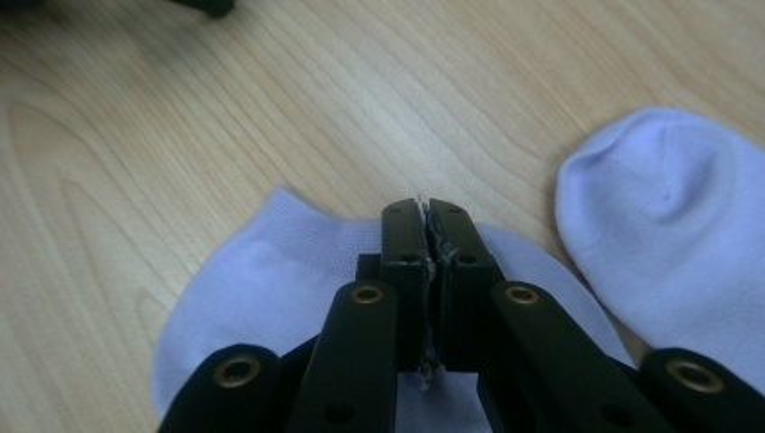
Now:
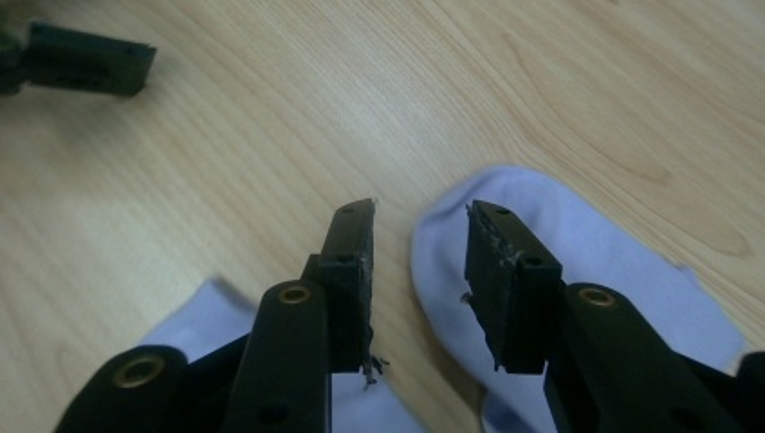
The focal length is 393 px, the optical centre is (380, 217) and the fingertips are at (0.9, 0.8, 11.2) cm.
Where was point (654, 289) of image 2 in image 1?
out of view
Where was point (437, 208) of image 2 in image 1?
[582, 154]
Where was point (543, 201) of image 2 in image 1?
[717, 148]
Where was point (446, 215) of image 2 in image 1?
[594, 162]
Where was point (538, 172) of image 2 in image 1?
[702, 117]
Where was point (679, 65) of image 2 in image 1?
out of view
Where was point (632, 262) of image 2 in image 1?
out of view
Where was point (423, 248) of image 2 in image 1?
[569, 197]
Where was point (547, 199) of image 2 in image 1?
[721, 146]
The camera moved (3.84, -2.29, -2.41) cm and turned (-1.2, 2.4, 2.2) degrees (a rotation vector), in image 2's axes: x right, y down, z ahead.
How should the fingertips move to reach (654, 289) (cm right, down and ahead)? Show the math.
Match in image 1: out of view, so can't triangulate
Depth by eye ≈ 14.5 cm
Right of the camera = (x - centre x) × depth / focal length = (654 - 380) × 14.5 / 393 = 10.1 cm
Down from the camera = (y - centre y) × depth / focal length = (289 - 217) × 14.5 / 393 = 2.7 cm
From the fingertips = (right, down, depth) - fingertips = (10.1, 2.7, 14.5) - (0.9, 0.8, 11.2) = (9.2, 1.9, 3.3) cm
If I closed now, would that point be between the fingertips? no
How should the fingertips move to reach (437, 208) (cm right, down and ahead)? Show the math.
Match in image 1: (582, 154)
Lens distortion: small
With the camera's turn undone = (582, 154) rotated by (1.2, -2.4, -2.2) degrees = (560, 140)
Parallax in x = 560 - 437 = 123 px
Pixels from centre = 560 - 380 = 180 px
Depth = (focal length × move right - pixels from centre × move ahead) / parallax = (393 × 3.84 - 180 × (-2.41)) / 123 = (1509.12 - (-433.8)) / 123 = 1942.92 / 123 = 15.8 cm
Right of the camera = (x - centre x) × depth / focal length = (437 - 380) × 15.8 / 393 = 2.3 cm
Down from the camera = (y - centre y) × depth / focal length = (208 - 217) × 15.8 / 393 = -0.4 cm
From the fingertips = (right, down, depth) - fingertips = (2.3, -0.4, 15.8) - (0.9, 0.8, 11.2) = (1.4, -1.2, 4.6) cm
If I closed now, would that point be between the fingertips? no
